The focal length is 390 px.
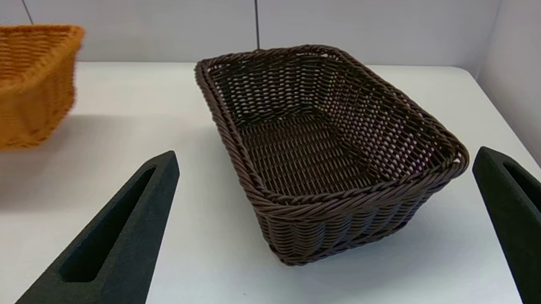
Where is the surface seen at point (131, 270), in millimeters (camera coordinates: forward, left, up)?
(89, 32, -27)

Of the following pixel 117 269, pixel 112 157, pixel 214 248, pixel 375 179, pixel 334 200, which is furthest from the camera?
pixel 112 157

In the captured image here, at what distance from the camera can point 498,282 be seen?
312 millimetres

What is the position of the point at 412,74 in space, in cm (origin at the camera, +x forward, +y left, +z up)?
(66.2, -24.5, 13.3)

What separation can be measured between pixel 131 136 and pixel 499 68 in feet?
1.887

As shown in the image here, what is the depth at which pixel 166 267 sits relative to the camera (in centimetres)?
34.4

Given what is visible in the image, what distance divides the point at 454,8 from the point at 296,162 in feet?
1.314

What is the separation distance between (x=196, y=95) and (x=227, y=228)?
11.88 inches

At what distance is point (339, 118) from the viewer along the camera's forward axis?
19.93 inches

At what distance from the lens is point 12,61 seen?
51.6 centimetres

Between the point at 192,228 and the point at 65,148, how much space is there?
0.241 metres

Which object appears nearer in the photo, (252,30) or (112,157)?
(112,157)

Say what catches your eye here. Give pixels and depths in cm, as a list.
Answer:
- dark basket (325, 140): 49.4 cm

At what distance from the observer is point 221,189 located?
43.0 cm

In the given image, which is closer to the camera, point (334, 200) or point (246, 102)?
point (334, 200)

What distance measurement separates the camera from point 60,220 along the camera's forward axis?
0.400 m

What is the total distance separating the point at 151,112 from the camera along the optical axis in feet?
1.906

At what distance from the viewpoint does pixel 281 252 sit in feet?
1.071
